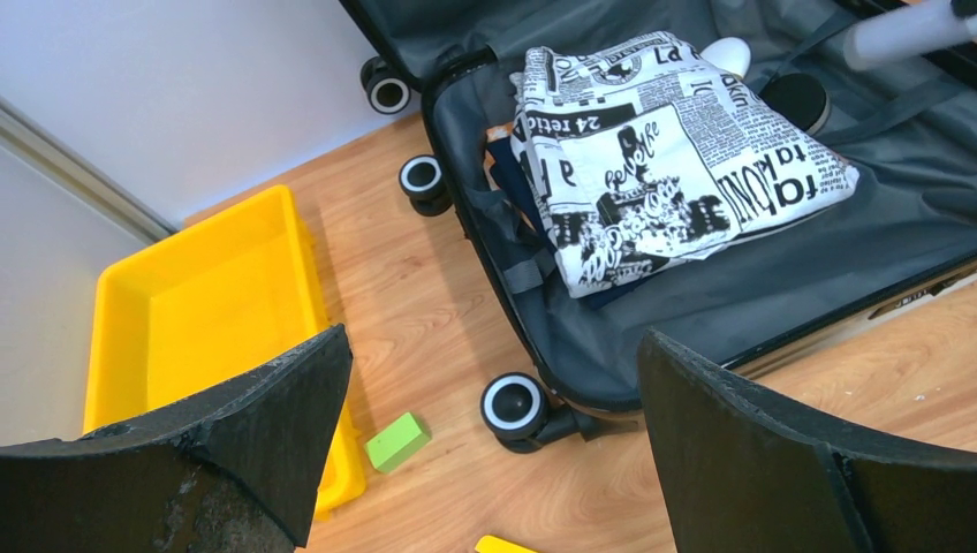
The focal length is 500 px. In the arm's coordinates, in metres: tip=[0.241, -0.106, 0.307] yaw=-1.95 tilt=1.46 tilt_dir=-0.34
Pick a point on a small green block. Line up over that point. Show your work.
Small green block: pixel (395, 444)
Going straight down, the gripper lands at: (590, 498)
Gap right in the picture ~ -0.158 m
Gap up in the picture ~ 0.043 m
Picture right, in the arm's axes = (cos(yaw), sin(yaw)) = (cos(-1.95), sin(-1.95)) = (-0.370, -0.929)
Picture up, in the arm's axes = (-sin(yaw), cos(yaw)) = (0.929, -0.370)
Move = gap right * picture right + gap up * picture up = -0.158 * (-0.370, -0.929) + 0.043 * (0.929, -0.370) = (0.098, 0.131) m
Target = tip + move = (0.241, -0.106) + (0.098, 0.131) = (0.339, 0.025) m
Distance to move = sqrt(0.098**2 + 0.131**2) = 0.164 m
Lined up before the move (within 0.02 m)? 0.164 >= 0.02, so no
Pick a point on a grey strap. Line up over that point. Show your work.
Grey strap: pixel (527, 273)
Going straight down, the gripper lands at: (590, 498)
Gap right in the picture ~ -0.026 m
Gap up in the picture ~ 0.150 m
Picture right, in the arm's axes = (cos(yaw), sin(yaw)) = (cos(-1.95), sin(-1.95)) = (-0.370, -0.929)
Picture up, in the arm's axes = (-sin(yaw), cos(yaw)) = (0.929, -0.370)
Move = gap right * picture right + gap up * picture up = -0.026 * (-0.370, -0.929) + 0.150 * (0.929, -0.370) = (0.149, -0.031) m
Target = tip + move = (0.241, -0.106) + (0.149, -0.031) = (0.390, -0.137) m
Distance to move = sqrt(0.149**2 + (-0.031)**2) = 0.152 m
Lined up before the move (within 0.02 m)? 0.152 >= 0.02, so no
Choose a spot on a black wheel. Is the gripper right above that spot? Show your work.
Black wheel: pixel (514, 398)
Going straight down, the gripper lands at: (590, 498)
Gap right in the picture ~ -0.048 m
Gap up in the picture ~ 0.067 m
Picture right, in the arm's axes = (cos(yaw), sin(yaw)) = (cos(-1.95), sin(-1.95)) = (-0.370, -0.929)
Picture up, in the arm's axes = (-sin(yaw), cos(yaw)) = (0.929, -0.370)
Move = gap right * picture right + gap up * picture up = -0.048 * (-0.370, -0.929) + 0.067 * (0.929, -0.370) = (0.080, 0.020) m
Target = tip + move = (0.241, -0.106) + (0.080, 0.020) = (0.321, -0.086) m
Distance to move = sqrt(0.080**2 + 0.020**2) = 0.082 m
Lined up (within 0.02 m)? 0.082 >= 0.02, so no
